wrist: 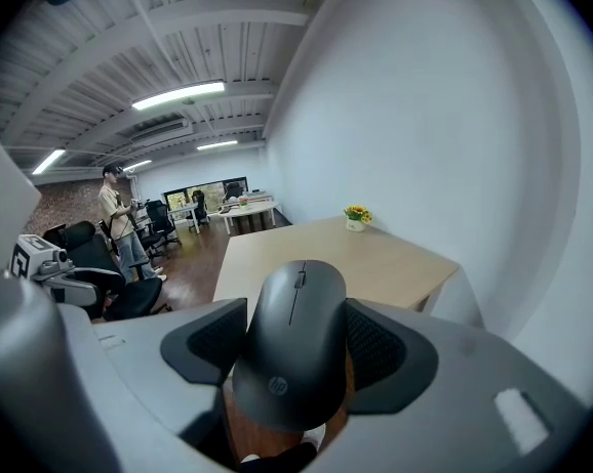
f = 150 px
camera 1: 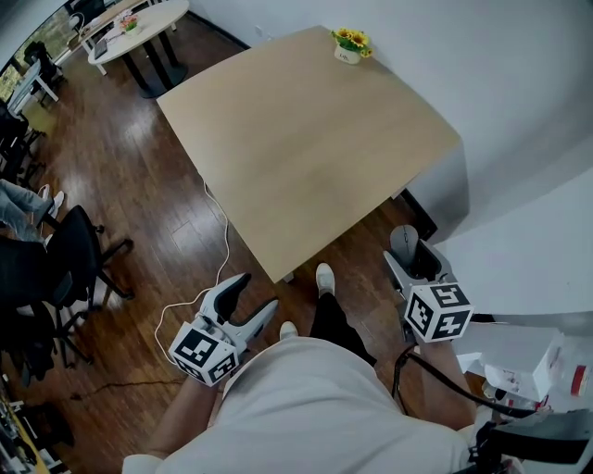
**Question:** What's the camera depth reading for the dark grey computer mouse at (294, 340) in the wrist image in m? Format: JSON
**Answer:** {"answer_m": 0.07}

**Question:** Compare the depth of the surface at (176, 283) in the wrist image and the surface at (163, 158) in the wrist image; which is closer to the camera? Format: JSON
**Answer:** {"answer": "surface at (176, 283) in the wrist image"}

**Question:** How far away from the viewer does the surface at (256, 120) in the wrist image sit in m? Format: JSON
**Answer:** {"answer_m": 3.87}

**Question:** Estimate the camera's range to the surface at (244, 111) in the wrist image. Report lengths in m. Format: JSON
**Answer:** {"answer_m": 3.44}

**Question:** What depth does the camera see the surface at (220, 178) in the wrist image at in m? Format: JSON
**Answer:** {"answer_m": 5.24}

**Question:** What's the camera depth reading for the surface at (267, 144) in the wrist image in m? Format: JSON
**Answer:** {"answer_m": 4.29}

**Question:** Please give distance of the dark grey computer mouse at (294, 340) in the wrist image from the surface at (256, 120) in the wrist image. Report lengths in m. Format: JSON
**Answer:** {"answer_m": 5.32}

